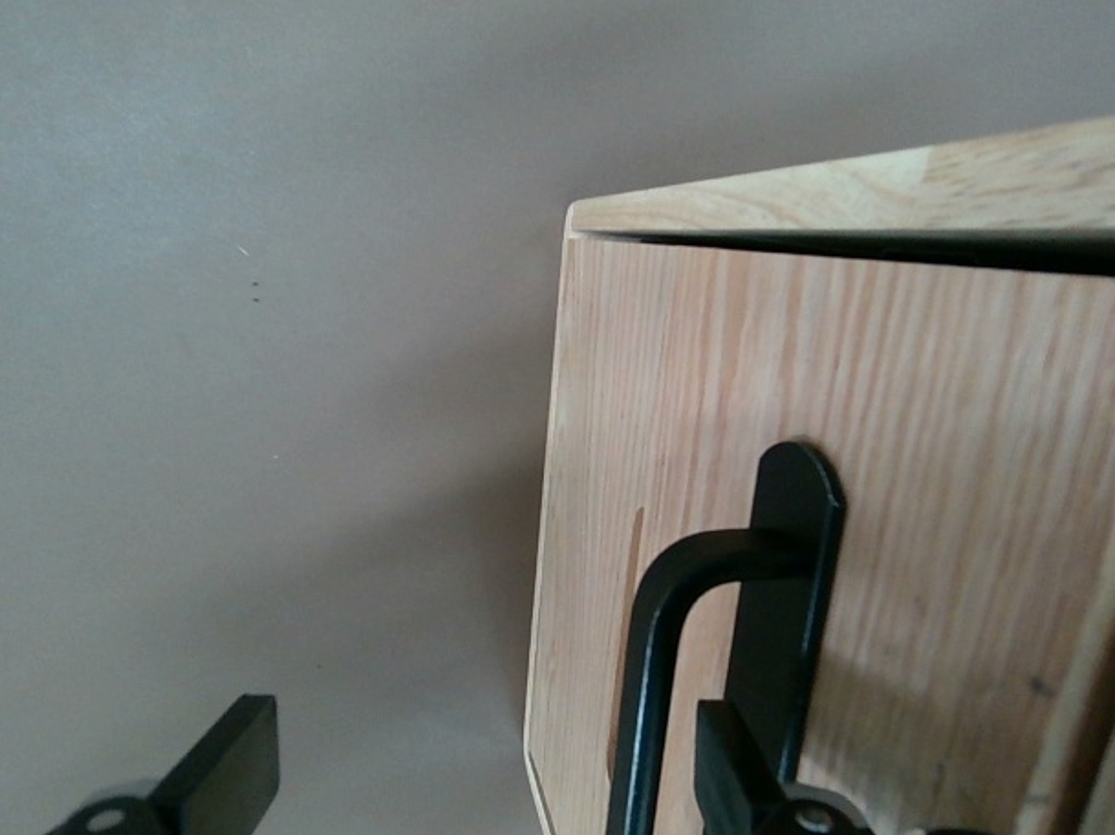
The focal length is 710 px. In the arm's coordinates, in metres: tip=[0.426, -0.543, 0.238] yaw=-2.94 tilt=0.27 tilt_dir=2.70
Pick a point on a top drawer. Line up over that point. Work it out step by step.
Top drawer: at (896, 473)
Going straight down, the gripper lands at: (414, 410)
Offset right in the image ≈ 0.068 m
Offset up in the image ≈ 0.059 m (measured parallel to the ground, though from here the point appears below the landing spot)
Image right, in the arm's axes = (cos(yaw), sin(yaw)) = (cos(-2.94), sin(-2.94)) = (-0.980, -0.200)
Image up, in the arm's axes = (-sin(yaw), cos(yaw)) = (0.200, -0.980)
Move = offset right × image right + offset up × image up = 0.068 × (-0.980, -0.200) + 0.059 × (0.200, -0.980) = (-0.055, -0.071) m
Target = tip + move = (0.426, -0.543) + (-0.055, -0.071) = (0.371, -0.614) m
Distance to move = √((-0.055)² + (-0.071)²) = 0.090 m
Already lined up (within 0.02 m)? 0.090 ≥ 0.02, so no
